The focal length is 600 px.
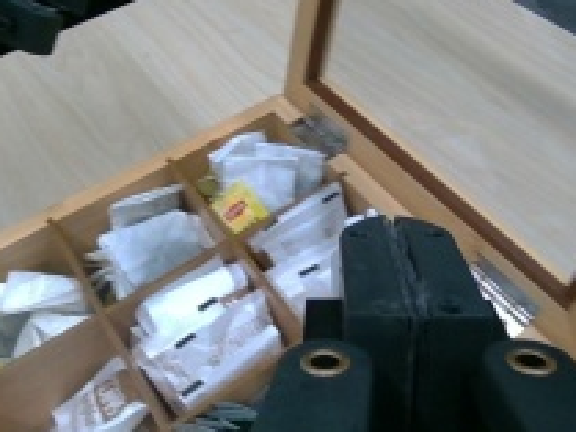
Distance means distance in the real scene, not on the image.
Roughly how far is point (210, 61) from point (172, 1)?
11.4cm

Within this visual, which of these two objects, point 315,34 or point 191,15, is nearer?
point 315,34

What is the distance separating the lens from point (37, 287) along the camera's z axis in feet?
1.00

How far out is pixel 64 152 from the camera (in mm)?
467

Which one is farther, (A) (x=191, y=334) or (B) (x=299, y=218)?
(B) (x=299, y=218)

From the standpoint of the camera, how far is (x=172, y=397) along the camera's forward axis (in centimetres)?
26.0

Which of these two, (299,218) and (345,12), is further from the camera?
(345,12)

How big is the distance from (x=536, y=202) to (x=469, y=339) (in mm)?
203

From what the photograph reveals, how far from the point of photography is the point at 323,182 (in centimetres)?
33.5

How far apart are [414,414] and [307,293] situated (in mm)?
217

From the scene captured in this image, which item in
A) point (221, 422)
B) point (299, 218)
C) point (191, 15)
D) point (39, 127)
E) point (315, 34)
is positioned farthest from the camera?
point (191, 15)

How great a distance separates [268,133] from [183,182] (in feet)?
0.20

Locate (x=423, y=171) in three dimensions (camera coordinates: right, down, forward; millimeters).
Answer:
(67, -22, 291)

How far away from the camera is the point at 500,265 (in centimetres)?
25.9

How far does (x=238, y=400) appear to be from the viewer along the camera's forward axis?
24.6cm

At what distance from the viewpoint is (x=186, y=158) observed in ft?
1.12

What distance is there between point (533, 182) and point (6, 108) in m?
0.43

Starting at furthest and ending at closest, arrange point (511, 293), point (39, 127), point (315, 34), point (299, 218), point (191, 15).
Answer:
1. point (191, 15)
2. point (39, 127)
3. point (315, 34)
4. point (299, 218)
5. point (511, 293)

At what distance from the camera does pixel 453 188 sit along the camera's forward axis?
0.921 feet

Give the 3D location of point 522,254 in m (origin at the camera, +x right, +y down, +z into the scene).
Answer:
(0.102, 0.017, 0.253)

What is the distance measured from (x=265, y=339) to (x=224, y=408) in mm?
35

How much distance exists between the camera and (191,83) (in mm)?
504

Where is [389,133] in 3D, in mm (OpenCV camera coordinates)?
(54, -43, 309)
